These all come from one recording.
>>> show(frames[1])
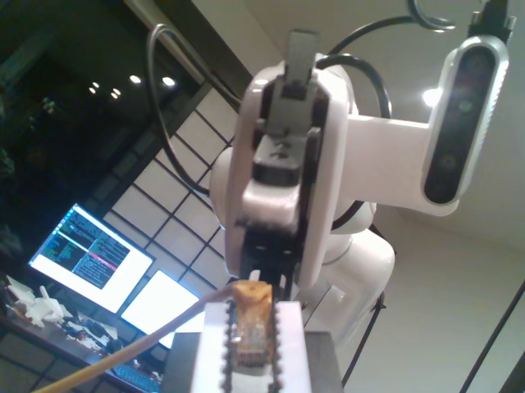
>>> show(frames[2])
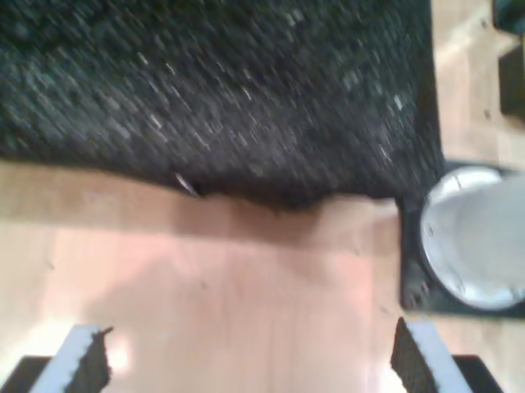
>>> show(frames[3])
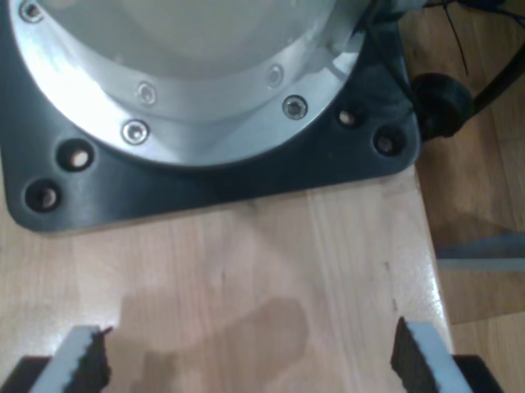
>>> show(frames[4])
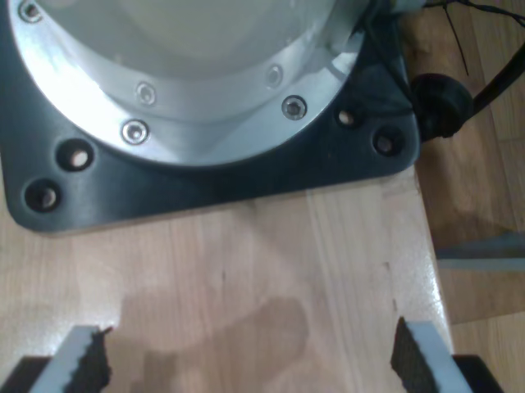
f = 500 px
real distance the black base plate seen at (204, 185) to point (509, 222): 97 cm
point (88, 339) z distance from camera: 12 cm
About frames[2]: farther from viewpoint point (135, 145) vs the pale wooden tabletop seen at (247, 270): the pale wooden tabletop seen at (247, 270)
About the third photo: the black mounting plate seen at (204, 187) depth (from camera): 16 cm
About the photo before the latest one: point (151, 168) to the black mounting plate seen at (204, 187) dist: 2 cm
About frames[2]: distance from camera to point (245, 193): 39 cm
